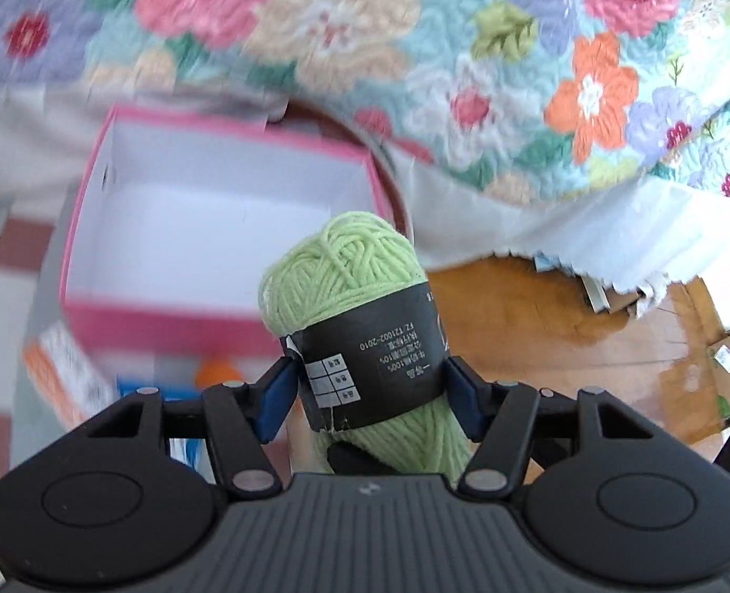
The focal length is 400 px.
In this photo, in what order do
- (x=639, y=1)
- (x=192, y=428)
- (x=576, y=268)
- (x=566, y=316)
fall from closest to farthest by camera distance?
(x=192, y=428) → (x=639, y=1) → (x=576, y=268) → (x=566, y=316)

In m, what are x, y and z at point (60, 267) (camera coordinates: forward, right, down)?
(0.310, -0.305, -0.024)

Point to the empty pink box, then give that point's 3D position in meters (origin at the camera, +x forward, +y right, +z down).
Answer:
[99, 286], at (0.322, -0.257, -0.006)

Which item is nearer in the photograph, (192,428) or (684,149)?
(192,428)

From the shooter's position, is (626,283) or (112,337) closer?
(112,337)

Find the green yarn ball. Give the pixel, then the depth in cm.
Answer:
[358,318], 12.3 cm

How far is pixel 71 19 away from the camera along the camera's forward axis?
0.22 m

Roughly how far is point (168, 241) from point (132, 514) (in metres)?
0.39

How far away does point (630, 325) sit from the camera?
3.014ft

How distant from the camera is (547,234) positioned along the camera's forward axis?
25.76 inches

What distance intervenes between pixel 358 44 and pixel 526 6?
0.524 ft

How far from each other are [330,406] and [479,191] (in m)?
0.40

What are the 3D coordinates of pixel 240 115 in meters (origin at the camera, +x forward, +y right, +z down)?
(0.425, -0.150, -0.216)

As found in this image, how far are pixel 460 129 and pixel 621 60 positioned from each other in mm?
248

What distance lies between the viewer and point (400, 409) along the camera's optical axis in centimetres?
12.4

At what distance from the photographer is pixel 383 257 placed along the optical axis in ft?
0.43

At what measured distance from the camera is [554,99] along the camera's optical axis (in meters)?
0.33

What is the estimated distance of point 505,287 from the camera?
672mm

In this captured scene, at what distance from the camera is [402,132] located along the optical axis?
406 millimetres
